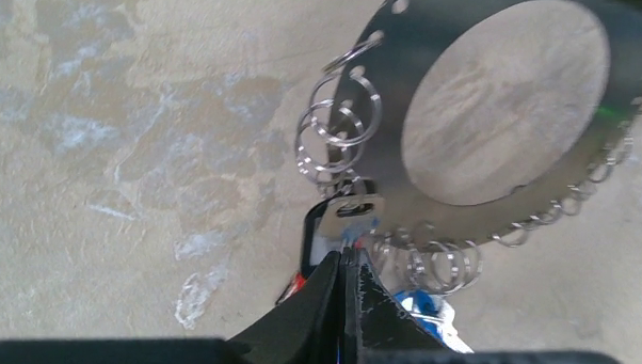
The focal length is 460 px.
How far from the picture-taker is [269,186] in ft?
0.689

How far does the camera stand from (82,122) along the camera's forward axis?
21.3 cm

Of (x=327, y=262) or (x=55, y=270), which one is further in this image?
(x=55, y=270)

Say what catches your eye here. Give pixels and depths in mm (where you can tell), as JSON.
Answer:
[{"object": "blue-headed key", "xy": [427, 307], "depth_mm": 200}, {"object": "keyring", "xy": [511, 112]}, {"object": "silver key", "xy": [353, 210]}]

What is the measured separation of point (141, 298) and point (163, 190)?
0.046 m

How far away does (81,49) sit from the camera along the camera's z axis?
22.0 cm

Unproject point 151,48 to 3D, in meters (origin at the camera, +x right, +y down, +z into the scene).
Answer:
(-0.078, -0.062, 0.221)

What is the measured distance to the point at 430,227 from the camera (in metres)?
0.201

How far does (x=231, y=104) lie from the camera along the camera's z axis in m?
0.217

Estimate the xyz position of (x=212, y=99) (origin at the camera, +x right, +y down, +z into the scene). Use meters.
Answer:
(-0.049, -0.038, 0.218)

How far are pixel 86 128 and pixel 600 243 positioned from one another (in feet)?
0.805

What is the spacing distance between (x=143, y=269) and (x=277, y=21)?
129 millimetres

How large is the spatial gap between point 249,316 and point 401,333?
0.422ft

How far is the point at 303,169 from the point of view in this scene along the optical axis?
8.23 inches

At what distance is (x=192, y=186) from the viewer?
8.22 inches

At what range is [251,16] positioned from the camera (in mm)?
227

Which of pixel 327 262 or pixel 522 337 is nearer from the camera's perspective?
pixel 327 262

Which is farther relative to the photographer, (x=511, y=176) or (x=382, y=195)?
(x=511, y=176)
